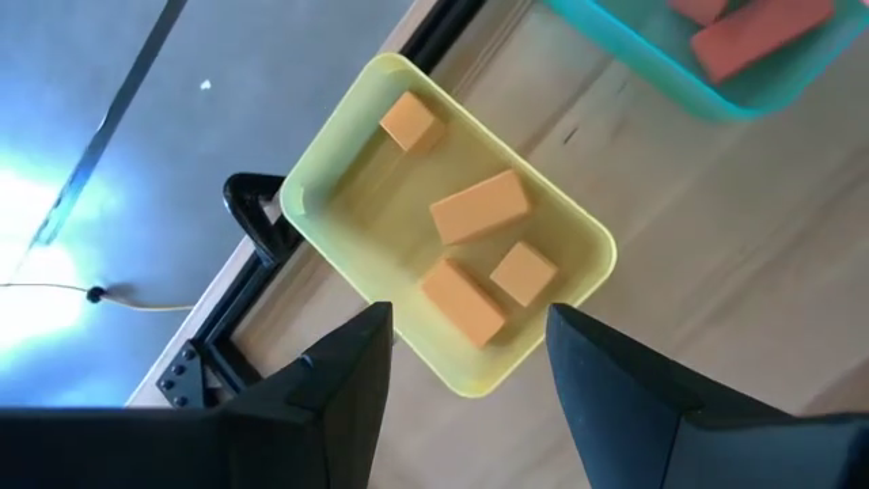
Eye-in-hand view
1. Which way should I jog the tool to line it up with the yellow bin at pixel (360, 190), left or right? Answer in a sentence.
Relative to the gripper, the yellow bin is on the left.
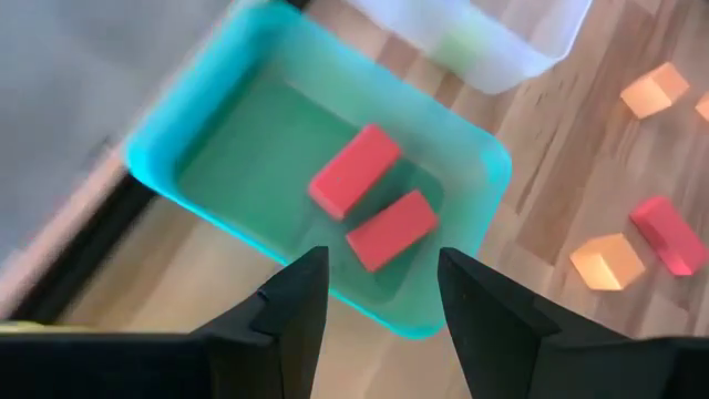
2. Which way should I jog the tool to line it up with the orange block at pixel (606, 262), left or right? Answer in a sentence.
Relative to the gripper, the orange block at pixel (606, 262) is on the right.
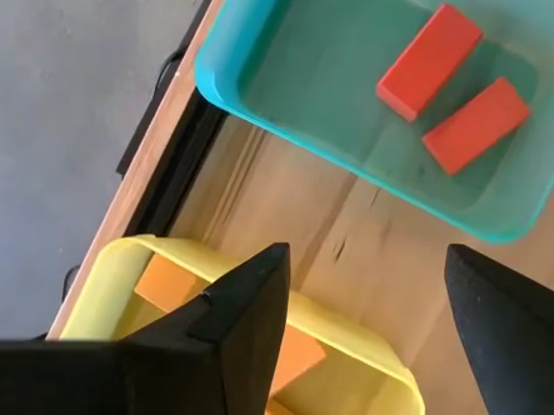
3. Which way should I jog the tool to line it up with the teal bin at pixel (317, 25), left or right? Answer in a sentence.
Relative to the gripper, the teal bin at pixel (317, 25) is on the left.
